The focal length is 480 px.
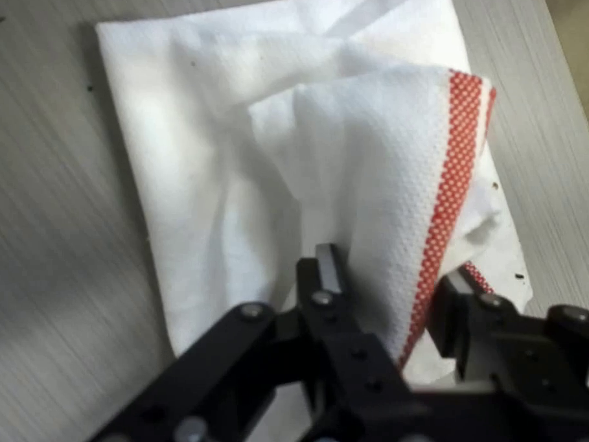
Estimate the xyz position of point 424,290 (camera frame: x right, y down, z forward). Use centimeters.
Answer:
(3.4, 1.8, 12.5)

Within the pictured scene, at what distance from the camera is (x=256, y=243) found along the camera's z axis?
18.1 centimetres

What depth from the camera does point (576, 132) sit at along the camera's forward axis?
239 mm

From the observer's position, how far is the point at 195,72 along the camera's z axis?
6.55 inches

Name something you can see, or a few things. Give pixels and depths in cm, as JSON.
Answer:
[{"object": "white tea towel", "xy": [354, 139], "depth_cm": 12.7}]

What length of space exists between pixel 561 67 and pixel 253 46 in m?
0.16

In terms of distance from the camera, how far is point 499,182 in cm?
22.7

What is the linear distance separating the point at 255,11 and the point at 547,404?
0.16m

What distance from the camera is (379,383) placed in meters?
0.09

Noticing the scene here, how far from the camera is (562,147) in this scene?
0.24 m

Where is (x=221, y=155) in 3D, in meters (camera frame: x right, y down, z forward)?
(-0.027, -0.024, 0.174)

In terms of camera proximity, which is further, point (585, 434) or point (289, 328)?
point (289, 328)

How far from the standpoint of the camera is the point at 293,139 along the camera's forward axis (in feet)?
0.49

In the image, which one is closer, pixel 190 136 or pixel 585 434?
pixel 585 434

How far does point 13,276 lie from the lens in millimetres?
175

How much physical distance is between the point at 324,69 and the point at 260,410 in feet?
0.35

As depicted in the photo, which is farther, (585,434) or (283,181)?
(283,181)

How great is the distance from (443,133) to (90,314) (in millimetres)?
147
